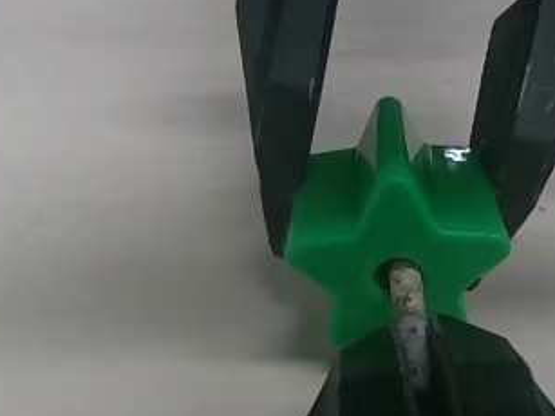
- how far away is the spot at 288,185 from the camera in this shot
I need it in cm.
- About 11.6 cm
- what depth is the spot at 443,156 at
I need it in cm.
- About 11.7 cm
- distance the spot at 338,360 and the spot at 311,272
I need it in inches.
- About 0.9 in
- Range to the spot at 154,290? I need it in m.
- About 0.134 m
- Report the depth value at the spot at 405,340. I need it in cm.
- About 8.8 cm
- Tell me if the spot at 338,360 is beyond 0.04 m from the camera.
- Yes
